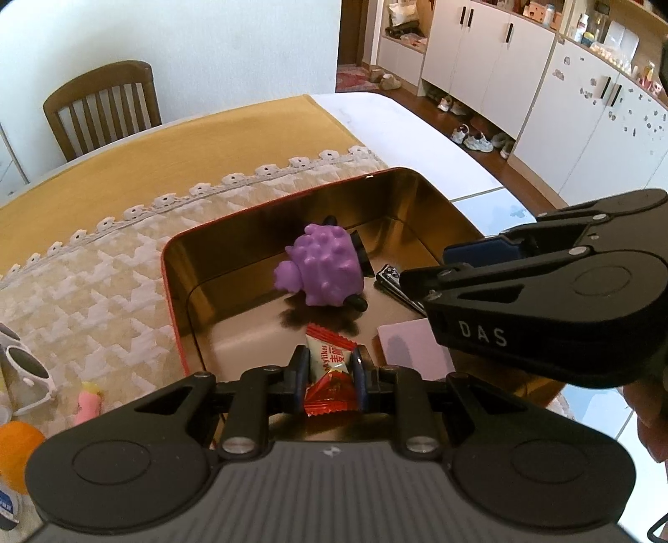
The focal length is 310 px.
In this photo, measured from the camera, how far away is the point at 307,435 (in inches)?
6.37

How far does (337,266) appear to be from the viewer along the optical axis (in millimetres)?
174

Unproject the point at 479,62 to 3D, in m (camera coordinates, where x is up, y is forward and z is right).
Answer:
(1.394, 1.494, 0.957)

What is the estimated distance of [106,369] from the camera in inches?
6.75

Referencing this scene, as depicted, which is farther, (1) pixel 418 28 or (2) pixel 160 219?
(1) pixel 418 28

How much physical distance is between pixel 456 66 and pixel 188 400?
7.794ft

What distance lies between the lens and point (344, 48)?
2.289 meters

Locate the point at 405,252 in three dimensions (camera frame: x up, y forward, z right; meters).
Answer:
(0.020, 0.243, 0.059)

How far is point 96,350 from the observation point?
178mm

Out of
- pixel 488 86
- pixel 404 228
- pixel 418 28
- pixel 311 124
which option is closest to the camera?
pixel 404 228

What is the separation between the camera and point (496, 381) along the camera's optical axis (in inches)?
6.61

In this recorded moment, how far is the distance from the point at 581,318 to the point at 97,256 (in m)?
0.317

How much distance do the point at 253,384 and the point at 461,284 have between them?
7.9 cm

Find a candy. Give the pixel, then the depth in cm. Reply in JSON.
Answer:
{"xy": [330, 370], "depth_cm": 13.5}

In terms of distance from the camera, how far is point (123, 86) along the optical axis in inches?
24.97

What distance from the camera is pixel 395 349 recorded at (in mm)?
177

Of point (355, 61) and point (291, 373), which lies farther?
point (355, 61)

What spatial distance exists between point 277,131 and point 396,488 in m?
0.369
